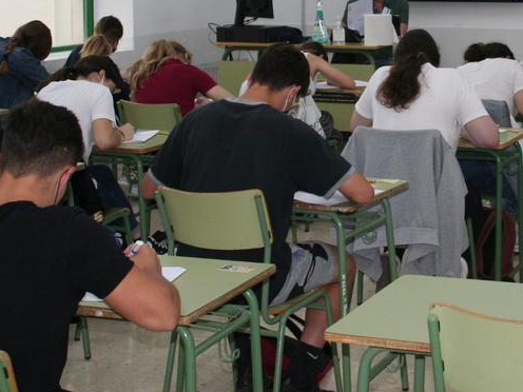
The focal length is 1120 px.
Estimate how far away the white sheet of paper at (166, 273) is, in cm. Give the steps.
Edge pixels: (80, 301), (186, 270)
True size: about 28.1 cm
Size in pixels = sqrt((186 - 80)^2 + (301 - 270)^2) = 110 px
Distance = focal length * true size / size in pixels = 1120 * 28.1 / 110 = 286.1 cm
